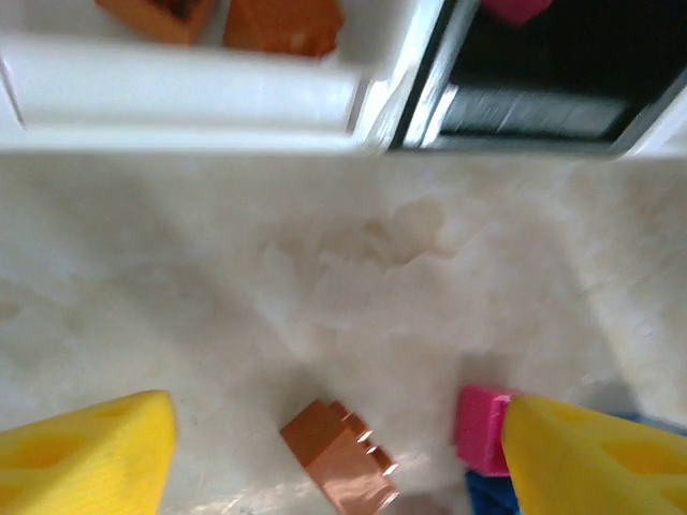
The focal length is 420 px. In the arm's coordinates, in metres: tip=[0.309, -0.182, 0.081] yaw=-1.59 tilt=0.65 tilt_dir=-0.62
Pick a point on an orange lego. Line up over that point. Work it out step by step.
Orange lego: at (327, 437)
Spot straight below the gripper: (265, 363)
Error right in the image: about 0.014 m
Error up in the image: about -0.020 m
Image right, in the arm's axes = (cos(yaw), sin(yaw)) = (cos(-1.59), sin(-1.59)) = (-0.019, -1.000)
Image up, in the arm's axes = (-sin(yaw), cos(yaw)) = (1.000, -0.019)
Move = error right * image right + error up * image up = 0.014 * (-0.019, -1.000) + (-0.020) * (1.000, -0.019) = (-0.020, -0.014) m
Target = tip + move = (0.309, -0.182) + (-0.020, -0.014) = (0.289, -0.196) m
Distance to move = sqrt((-0.020)^2 + (-0.014)^2) = 0.024 m
Lined up before moving (within 0.02 m)? 0.024 >= 0.02, so no
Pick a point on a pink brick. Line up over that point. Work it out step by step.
Pink brick: at (483, 405)
Spot straight below the gripper: (265, 363)
Error right in the image: about 0.086 m
Error up in the image: about -0.018 m
Image right, in the arm's axes = (cos(yaw), sin(yaw)) = (cos(-1.59), sin(-1.59)) = (-0.019, -1.000)
Image up, in the arm's axes = (-sin(yaw), cos(yaw)) = (1.000, -0.019)
Move = error right * image right + error up * image up = 0.086 * (-0.019, -1.000) + (-0.018) * (1.000, -0.019) = (-0.020, -0.086) m
Target = tip + move = (0.309, -0.182) + (-0.020, -0.086) = (0.289, -0.268) m
Distance to move = sqrt((-0.020)^2 + (-0.086)^2) = 0.088 m
Lined up before moving (within 0.02 m)? 0.088 >= 0.02, so no
